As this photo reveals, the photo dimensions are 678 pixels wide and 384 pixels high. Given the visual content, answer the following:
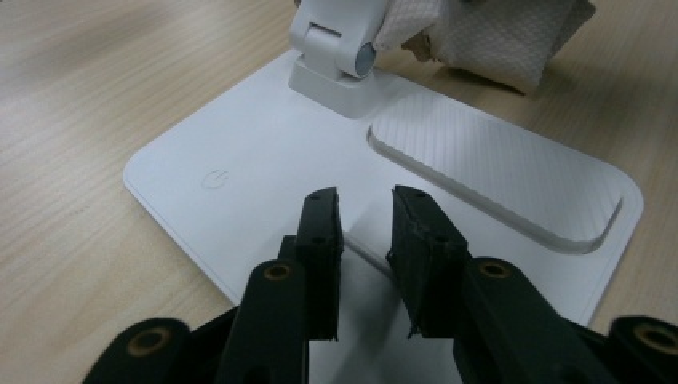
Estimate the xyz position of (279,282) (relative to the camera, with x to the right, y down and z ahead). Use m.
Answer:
(-0.011, 0.016, 0.062)

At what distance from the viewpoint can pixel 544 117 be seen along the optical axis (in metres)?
0.17

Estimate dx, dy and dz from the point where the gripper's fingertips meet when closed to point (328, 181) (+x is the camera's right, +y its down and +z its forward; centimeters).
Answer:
(-1.3, -1.2, 2.0)

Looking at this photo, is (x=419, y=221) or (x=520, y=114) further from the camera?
(x=520, y=114)

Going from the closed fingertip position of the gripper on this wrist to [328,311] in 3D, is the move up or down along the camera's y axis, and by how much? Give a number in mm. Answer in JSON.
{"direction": "down", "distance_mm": 17}

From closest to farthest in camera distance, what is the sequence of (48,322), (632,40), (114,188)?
(48,322), (114,188), (632,40)

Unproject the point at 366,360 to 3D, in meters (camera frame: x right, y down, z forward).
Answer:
(0.008, 0.046, 0.094)

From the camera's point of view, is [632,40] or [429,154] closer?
[429,154]

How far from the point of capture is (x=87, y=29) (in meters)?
0.27

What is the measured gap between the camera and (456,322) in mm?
72

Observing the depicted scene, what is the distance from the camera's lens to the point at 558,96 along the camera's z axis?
179 millimetres

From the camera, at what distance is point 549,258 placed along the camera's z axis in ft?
0.35

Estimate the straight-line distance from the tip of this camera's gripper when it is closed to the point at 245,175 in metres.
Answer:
0.06

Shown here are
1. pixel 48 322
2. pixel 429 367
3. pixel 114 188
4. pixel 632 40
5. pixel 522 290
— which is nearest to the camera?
pixel 522 290

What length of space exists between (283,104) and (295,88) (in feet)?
0.04

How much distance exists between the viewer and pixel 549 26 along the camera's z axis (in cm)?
15.1

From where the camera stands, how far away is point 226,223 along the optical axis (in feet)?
0.41

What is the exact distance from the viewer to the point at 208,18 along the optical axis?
26.4 cm

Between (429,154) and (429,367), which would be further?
(429,154)

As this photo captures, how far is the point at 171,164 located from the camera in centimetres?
14.6

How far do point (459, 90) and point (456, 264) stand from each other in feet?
0.47

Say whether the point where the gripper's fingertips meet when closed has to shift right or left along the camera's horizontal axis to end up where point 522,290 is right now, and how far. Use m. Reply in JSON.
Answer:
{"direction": "right", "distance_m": 0.023}

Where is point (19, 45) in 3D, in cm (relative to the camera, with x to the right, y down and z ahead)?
(-23.6, -10.9, 25.6)

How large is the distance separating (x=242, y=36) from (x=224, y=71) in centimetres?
4.4

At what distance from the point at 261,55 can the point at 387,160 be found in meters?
0.14

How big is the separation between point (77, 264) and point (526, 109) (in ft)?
0.70

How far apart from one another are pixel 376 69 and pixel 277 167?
0.07 meters
